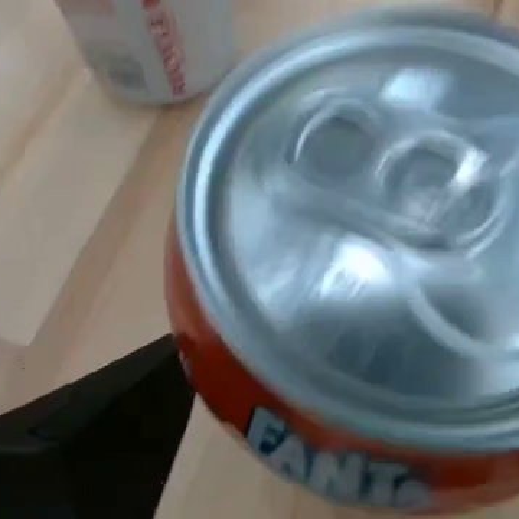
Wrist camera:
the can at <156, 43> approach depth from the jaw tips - 95 millimetres
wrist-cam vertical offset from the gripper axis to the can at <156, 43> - Up by 71 millimetres
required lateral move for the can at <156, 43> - Left
